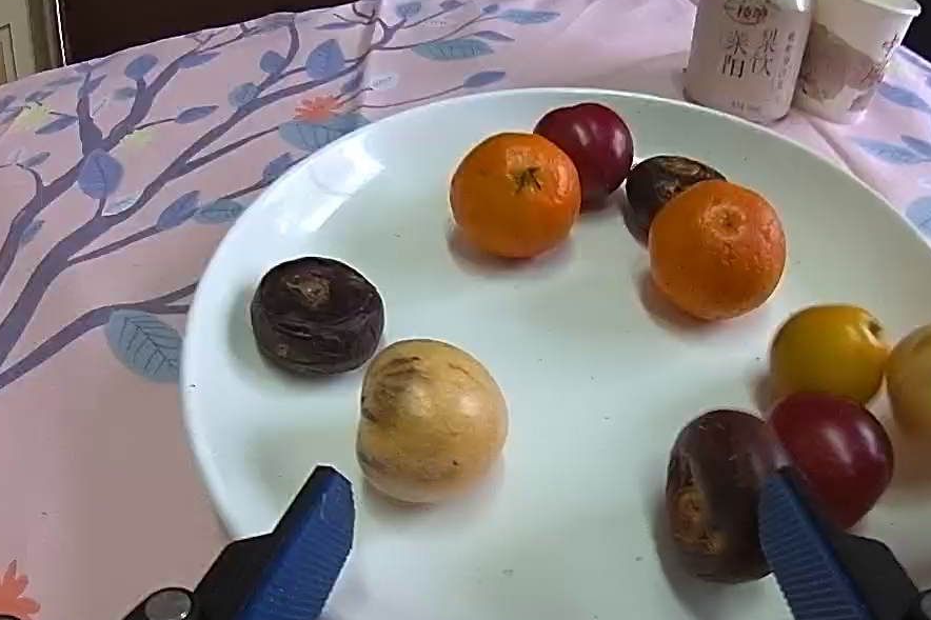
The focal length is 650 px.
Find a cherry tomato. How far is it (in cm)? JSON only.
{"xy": [836, 442], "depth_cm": 14.6}
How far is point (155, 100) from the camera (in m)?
0.327
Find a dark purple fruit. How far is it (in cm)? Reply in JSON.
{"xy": [315, 314], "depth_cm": 18.3}
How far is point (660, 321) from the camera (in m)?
0.222
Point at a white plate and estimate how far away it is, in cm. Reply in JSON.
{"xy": [532, 599], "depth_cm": 14.7}
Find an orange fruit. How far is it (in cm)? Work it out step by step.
Location: (514, 195)
Edges: (471, 150), (561, 240)
Apparent size = √((561 - 471)² + (240 - 150)²) = 127 px
True size ≈ 4.4 cm
Depth = focal length · true size / apparent size = 650 · 4.4 / 127 = 22.5 cm
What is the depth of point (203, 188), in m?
0.269
